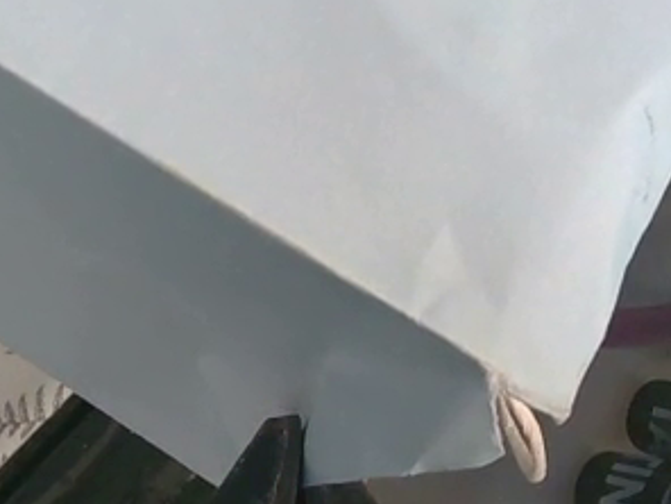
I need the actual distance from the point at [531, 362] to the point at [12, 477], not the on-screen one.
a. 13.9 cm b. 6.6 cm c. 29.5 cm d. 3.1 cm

c

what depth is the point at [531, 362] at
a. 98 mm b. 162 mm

a

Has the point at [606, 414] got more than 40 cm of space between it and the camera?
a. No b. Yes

b

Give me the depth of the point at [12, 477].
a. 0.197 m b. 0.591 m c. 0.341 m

c

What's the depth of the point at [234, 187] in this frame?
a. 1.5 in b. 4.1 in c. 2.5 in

b

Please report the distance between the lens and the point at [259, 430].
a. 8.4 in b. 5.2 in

b

